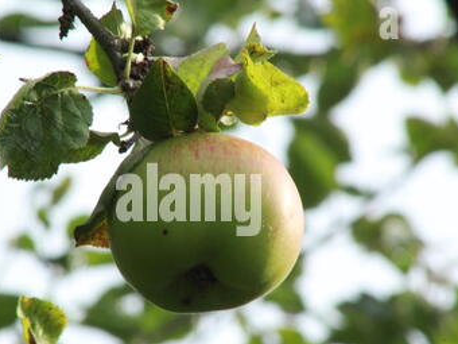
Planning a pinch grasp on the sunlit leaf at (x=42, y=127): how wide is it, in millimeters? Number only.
31
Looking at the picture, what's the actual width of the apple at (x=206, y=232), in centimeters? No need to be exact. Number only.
7
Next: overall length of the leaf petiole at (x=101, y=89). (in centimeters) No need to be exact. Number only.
2
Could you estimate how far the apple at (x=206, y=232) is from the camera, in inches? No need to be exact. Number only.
22
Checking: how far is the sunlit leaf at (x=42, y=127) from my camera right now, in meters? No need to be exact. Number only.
0.57
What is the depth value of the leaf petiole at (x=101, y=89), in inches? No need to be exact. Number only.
23
